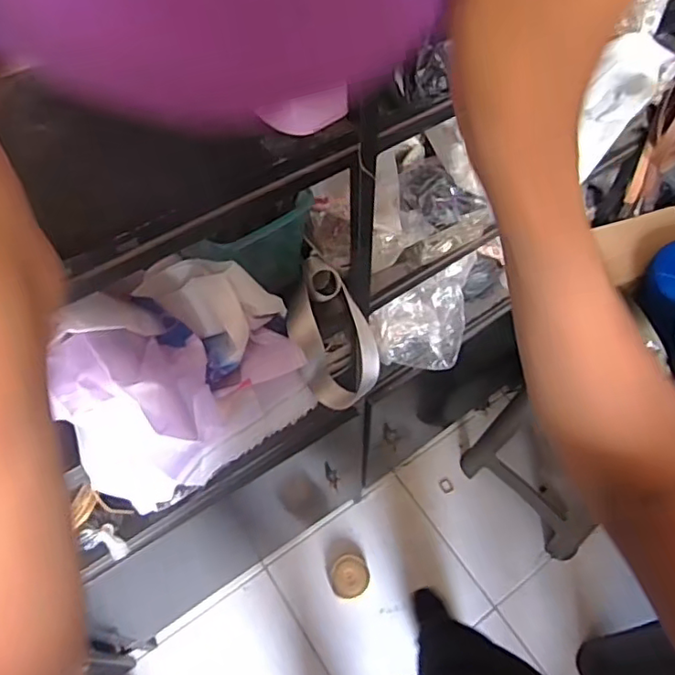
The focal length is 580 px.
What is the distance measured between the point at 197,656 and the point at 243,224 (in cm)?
114.4

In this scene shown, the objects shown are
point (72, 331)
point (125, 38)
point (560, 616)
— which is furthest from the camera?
point (560, 616)

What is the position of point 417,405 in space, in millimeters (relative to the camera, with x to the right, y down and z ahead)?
(216, 183, 1567)

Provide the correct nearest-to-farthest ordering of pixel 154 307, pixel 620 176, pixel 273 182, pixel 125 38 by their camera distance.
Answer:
pixel 125 38, pixel 273 182, pixel 154 307, pixel 620 176

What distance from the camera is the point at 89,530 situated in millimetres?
814

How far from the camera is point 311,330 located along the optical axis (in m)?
0.70

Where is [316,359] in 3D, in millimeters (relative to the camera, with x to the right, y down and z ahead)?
(-25, 27, 715)

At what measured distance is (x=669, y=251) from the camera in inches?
41.86

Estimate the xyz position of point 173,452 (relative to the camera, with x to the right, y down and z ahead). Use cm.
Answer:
(-19.1, 13.4, 69.9)

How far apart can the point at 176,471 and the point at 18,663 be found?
1.557 feet

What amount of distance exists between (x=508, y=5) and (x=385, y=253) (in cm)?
56.4

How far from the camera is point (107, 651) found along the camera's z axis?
1.15 m

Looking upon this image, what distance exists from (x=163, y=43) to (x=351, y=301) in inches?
21.85

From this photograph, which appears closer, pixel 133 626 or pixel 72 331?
pixel 72 331

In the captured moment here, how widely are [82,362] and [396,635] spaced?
1.14 m

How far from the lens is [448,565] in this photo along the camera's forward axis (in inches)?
57.59

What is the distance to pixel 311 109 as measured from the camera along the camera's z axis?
0.49 meters

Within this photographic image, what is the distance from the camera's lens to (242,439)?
75.3 centimetres

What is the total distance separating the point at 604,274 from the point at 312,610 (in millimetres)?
1366

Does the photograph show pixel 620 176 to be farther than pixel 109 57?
Yes

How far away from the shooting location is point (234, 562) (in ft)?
4.80

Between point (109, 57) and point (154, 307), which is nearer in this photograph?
point (109, 57)

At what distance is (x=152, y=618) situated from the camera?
1.38 meters
